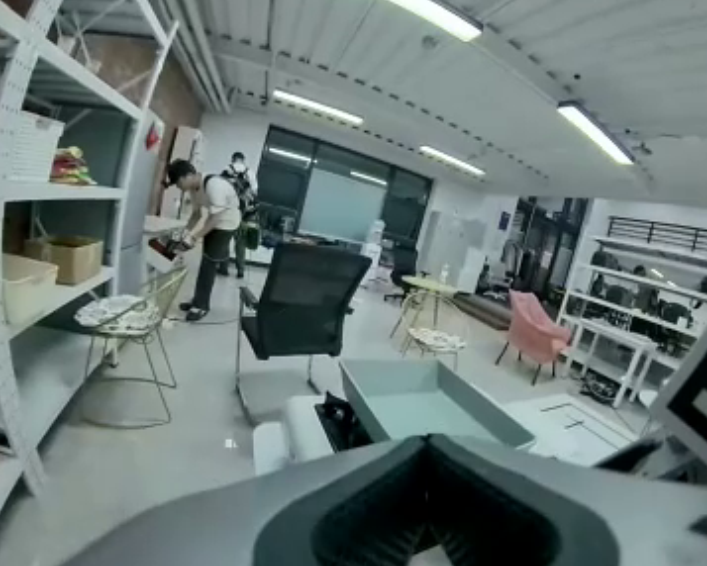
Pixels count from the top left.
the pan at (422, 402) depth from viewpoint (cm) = 38
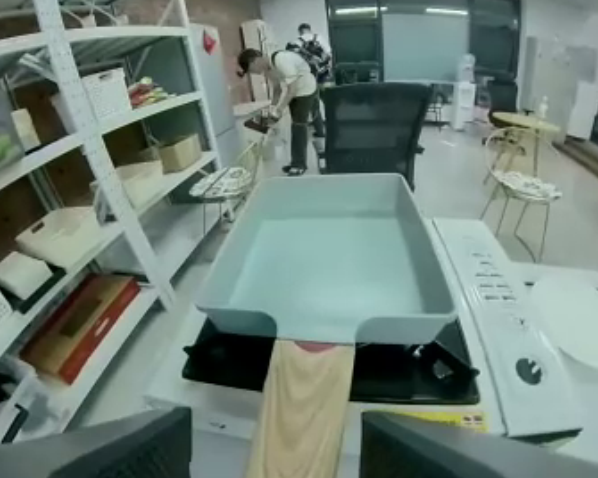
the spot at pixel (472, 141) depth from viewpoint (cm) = 370
